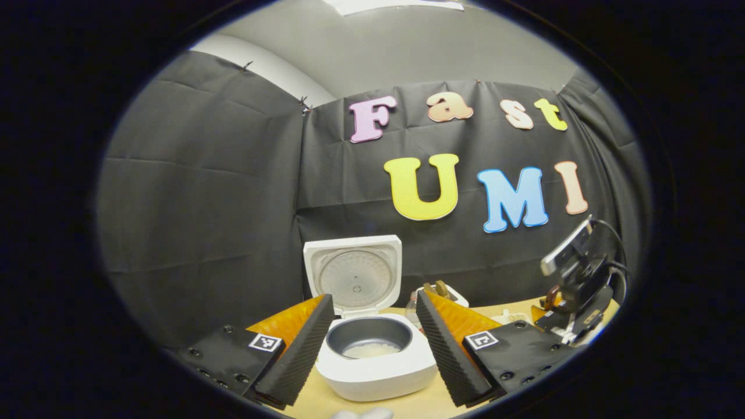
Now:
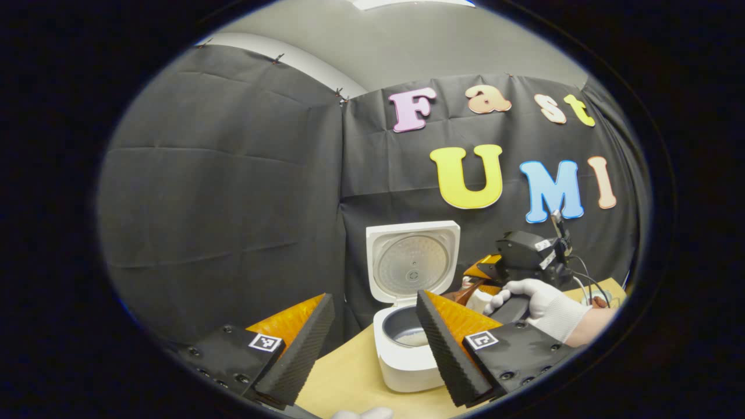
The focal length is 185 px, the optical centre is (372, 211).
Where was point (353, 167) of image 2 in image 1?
[309, 178]
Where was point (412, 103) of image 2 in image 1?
[372, 112]
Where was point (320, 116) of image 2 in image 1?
[280, 127]
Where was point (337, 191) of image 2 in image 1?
[293, 203]
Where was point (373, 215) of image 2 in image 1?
[329, 226]
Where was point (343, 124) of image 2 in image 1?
[303, 134]
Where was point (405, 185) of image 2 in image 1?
[358, 197]
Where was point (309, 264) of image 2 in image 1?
[266, 276]
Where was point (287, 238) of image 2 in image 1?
[243, 250]
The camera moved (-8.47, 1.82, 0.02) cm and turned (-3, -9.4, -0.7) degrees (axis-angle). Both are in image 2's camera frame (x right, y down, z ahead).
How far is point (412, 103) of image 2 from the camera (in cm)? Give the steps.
Same point in image 1: (372, 112)
Lens distortion: too large to triangulate
Estimated depth ≈ 95.1 cm
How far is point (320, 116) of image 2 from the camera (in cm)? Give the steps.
Same point in image 1: (280, 127)
Lens distortion: too large to triangulate
Estimated depth ≈ 102.8 cm
